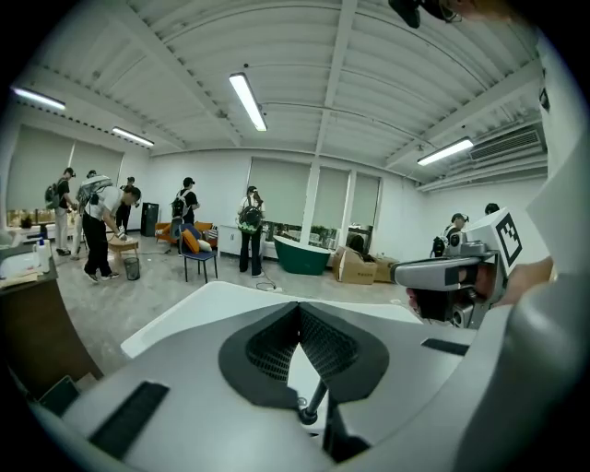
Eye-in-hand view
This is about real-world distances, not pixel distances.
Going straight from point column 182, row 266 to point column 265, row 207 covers 7.2 feet.
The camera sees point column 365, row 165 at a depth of 10.1 feet.
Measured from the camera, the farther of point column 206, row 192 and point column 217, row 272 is point column 206, row 192.
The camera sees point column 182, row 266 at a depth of 6.4 feet.
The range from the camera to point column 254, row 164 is 10.5 feet.
